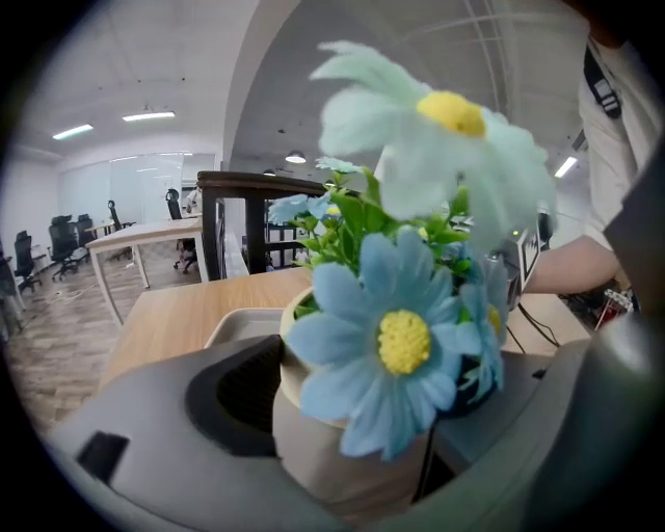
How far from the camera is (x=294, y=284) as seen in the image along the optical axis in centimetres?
34.5

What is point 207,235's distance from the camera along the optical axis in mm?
389

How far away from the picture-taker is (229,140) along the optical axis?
204.4 cm

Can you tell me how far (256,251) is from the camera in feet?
1.628

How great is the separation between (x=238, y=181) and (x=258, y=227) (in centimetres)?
15.7

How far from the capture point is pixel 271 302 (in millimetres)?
270

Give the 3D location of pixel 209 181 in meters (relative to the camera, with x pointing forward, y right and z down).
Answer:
(0.327, -0.362, -0.222)

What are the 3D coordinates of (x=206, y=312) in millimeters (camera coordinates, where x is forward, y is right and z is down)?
(209, -227, 85)

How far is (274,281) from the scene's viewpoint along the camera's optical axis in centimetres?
35.0

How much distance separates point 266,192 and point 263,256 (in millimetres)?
213

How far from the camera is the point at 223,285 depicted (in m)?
0.295

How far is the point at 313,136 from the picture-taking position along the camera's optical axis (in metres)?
3.723

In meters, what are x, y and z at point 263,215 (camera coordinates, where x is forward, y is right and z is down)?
(0.476, -0.258, -0.154)

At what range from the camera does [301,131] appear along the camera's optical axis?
3.462 m
